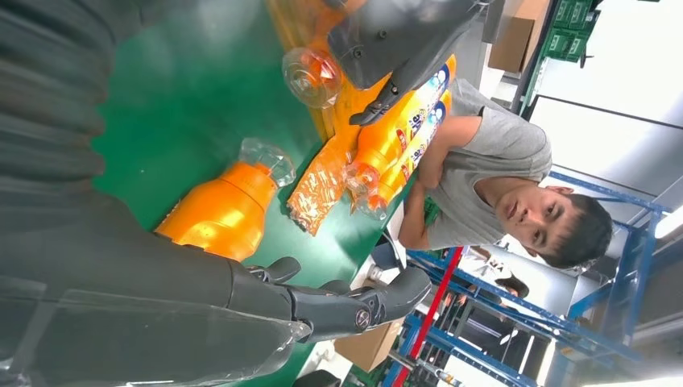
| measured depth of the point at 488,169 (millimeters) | 855 |
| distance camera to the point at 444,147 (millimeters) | 867 |
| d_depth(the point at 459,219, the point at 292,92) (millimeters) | 601 |
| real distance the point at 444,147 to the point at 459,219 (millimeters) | 221 |
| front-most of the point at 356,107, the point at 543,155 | point at 356,107 |
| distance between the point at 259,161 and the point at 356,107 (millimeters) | 230 |
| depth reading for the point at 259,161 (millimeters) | 335 |
